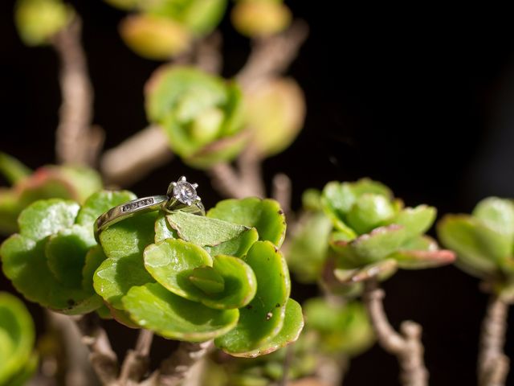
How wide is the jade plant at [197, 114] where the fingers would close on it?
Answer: 3.1 centimetres.
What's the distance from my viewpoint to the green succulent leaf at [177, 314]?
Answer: 14.6 centimetres.
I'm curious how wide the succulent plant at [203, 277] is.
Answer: 3.2 centimetres.
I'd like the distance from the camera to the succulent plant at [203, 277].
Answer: 14.8 centimetres.
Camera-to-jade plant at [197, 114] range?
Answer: 23.4 centimetres.
